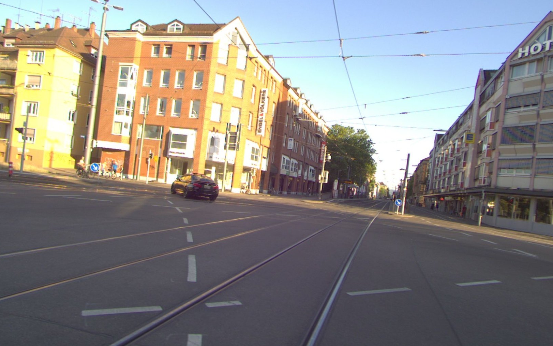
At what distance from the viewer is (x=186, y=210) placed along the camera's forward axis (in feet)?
43.7

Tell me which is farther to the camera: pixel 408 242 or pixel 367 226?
pixel 367 226

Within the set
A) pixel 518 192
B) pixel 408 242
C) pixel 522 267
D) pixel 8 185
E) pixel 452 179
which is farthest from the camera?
pixel 452 179

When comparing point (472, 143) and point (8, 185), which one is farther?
point (472, 143)

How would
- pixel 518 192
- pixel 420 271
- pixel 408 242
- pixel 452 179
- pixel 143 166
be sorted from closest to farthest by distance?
pixel 420 271, pixel 408 242, pixel 518 192, pixel 143 166, pixel 452 179

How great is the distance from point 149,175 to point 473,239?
113 ft

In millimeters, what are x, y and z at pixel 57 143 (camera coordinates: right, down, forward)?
(-28762, -3709, 44011)

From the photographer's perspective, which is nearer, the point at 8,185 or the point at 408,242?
the point at 408,242

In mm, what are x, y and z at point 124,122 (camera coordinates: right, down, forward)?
(-18286, -5841, 40434)

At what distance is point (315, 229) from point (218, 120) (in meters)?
38.1

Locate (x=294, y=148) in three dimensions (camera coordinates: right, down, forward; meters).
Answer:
(3.38, -4.34, 62.96)

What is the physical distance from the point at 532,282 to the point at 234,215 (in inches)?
382

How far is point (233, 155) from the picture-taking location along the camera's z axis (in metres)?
40.2

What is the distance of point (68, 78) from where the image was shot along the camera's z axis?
44774mm

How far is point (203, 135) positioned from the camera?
38.7m

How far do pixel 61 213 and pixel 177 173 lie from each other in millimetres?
36161

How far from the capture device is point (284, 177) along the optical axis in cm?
5934

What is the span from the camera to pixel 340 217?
19340 mm

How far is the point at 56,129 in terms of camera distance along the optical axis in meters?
43.7

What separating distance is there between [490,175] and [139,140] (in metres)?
40.6

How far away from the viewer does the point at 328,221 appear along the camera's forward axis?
54.2 feet

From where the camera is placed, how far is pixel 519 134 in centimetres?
3275

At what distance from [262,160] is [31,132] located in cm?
2996
